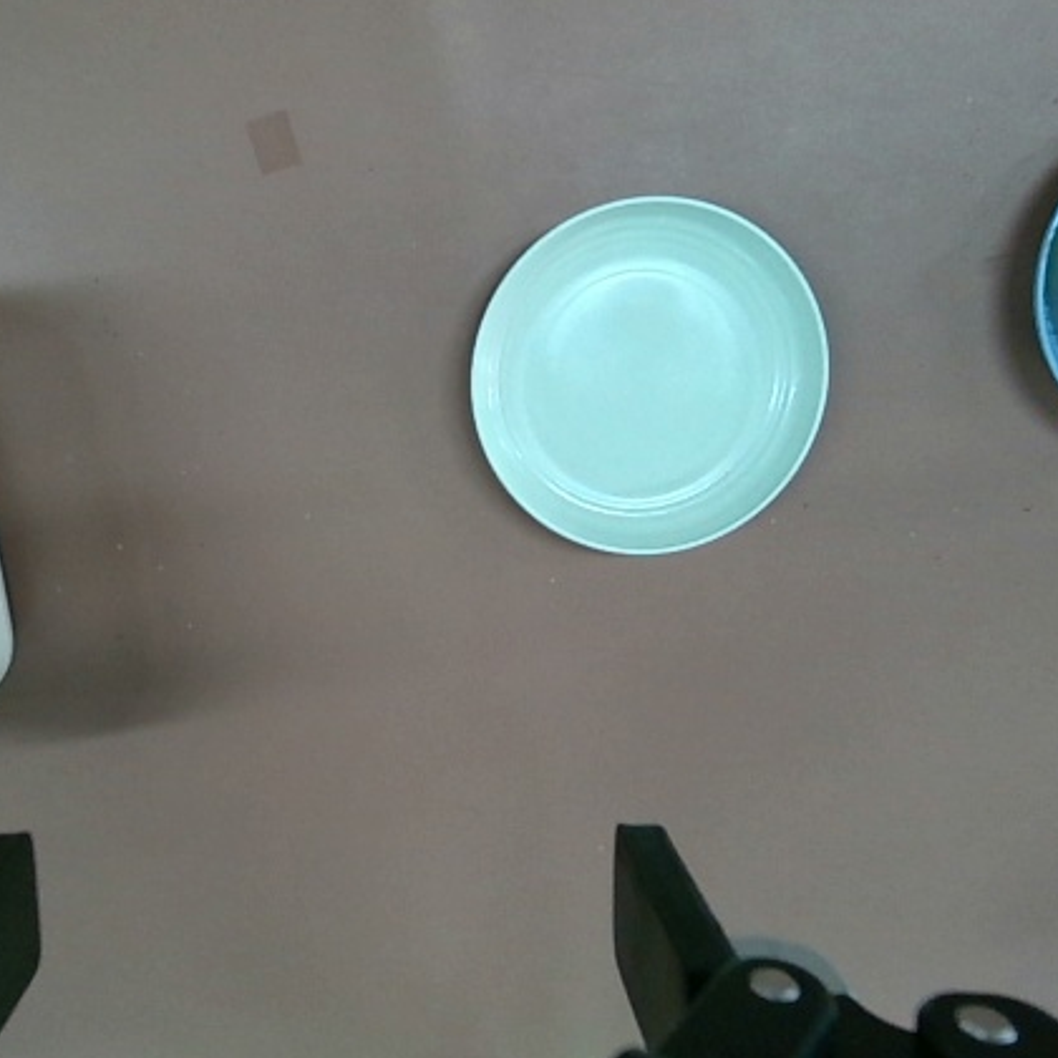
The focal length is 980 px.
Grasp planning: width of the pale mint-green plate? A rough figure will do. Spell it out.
twenty centimetres
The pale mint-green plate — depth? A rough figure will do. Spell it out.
fifty-six centimetres
